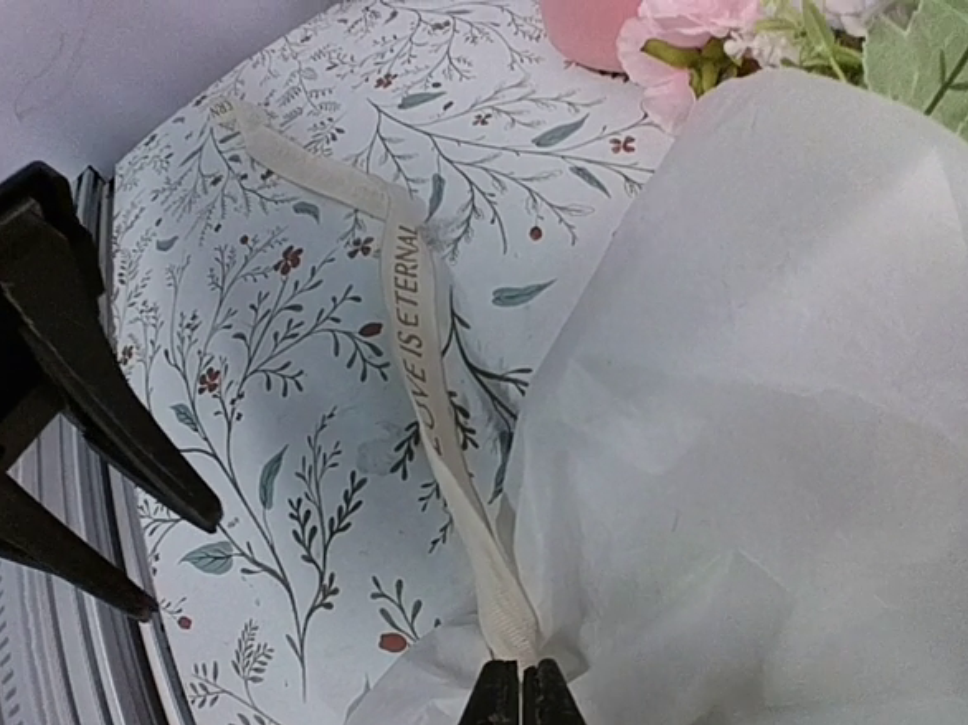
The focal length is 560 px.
> How far is the paper @ column 770, row 488 beyond where the jaws currently end, along the gripper axis? Measure in mm. Just the number.
20
> Along the approach vector, what's the offset from the TCP to the pink vase @ column 583, row 25? Measure in mm. Just the number.
251
> In which direction and by how much should the end effector translate sideways to align with the paper @ column 770, row 488? Measure in mm.
48 right
> Sideways move to line up with the pink vase @ column 583, row 25, please. Measure in mm.
38 right
> wrist camera: gripper needs up or down to point at the paper @ column 770, row 488?
up
